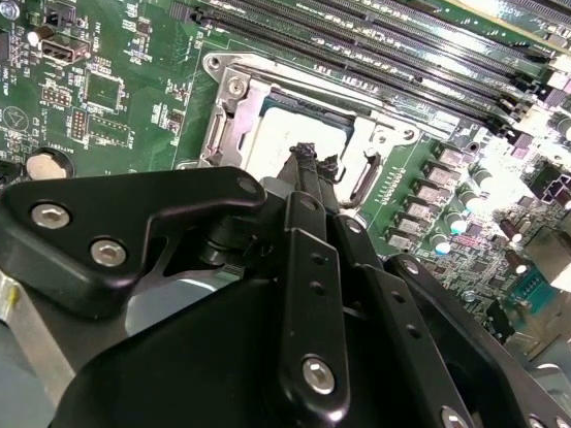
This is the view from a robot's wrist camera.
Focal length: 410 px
farther one between point [476, 395] and point [308, 362]:
point [476, 395]
point [349, 331]/point [500, 43] closer to camera:
point [349, 331]
point [30, 78] depth estimate:
18 cm
point [410, 342] z distance from camera:
8 cm
line length point [30, 78] to point [410, 342]:
19 cm
point [324, 375] depth (from camera):
6 cm
point [349, 331] distance from point [476, 395]:
3 cm
